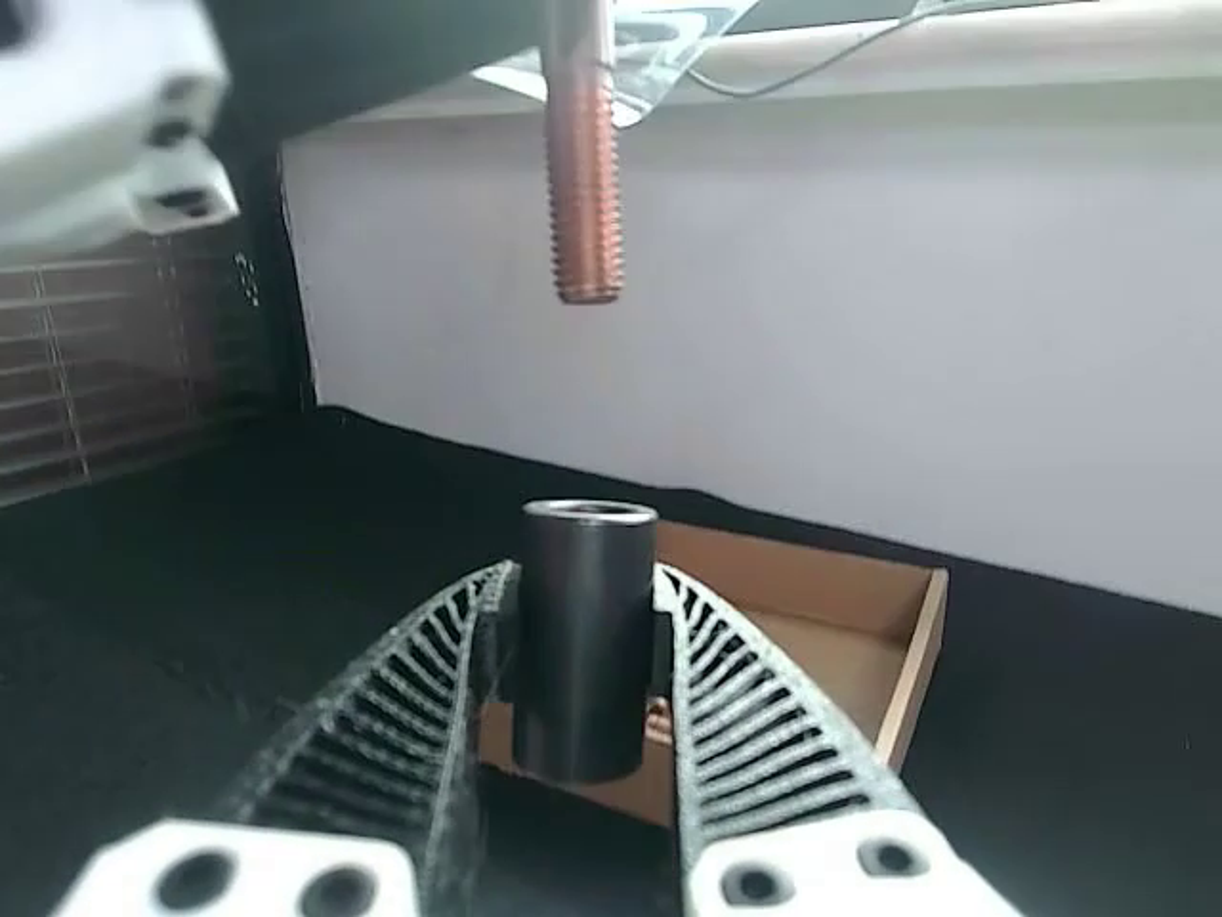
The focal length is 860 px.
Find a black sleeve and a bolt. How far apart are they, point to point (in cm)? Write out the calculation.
Black sleeve: pixel (590, 642), depth ≈ 12.5 cm
Bolt: pixel (579, 174), depth ≈ 11.9 cm
Difference in the image plane ≈ 6.6 cm
Depth difference = 12.5 - 11.9 = 0.6 cm
Straight-line distance = sqrt(difference in the image plane^2 + depth difference^2) = sqrt(6.6^2 + 0.6^2) = 6.6 cm
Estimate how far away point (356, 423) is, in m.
0.75
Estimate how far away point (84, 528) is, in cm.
55.2
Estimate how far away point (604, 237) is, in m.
0.12
